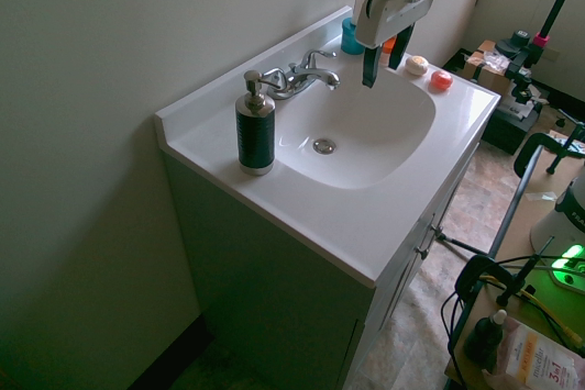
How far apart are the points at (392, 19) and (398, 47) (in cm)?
12.7
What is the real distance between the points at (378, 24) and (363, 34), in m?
0.027
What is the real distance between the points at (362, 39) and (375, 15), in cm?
4.2
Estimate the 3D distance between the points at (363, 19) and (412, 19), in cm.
13.3
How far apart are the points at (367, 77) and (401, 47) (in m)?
0.095
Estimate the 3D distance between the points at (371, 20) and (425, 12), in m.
0.176
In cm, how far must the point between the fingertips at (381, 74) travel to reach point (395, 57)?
4.5
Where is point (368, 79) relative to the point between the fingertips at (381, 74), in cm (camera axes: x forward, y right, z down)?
-4.1, -2.4, 1.5
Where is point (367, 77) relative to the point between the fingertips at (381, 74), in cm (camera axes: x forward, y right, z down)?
-4.3, -2.6, 1.2
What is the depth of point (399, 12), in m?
0.681
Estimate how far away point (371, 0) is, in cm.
61.4
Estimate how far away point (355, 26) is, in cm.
65.1
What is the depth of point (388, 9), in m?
0.640
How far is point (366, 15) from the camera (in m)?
0.633
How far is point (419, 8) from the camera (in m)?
0.737
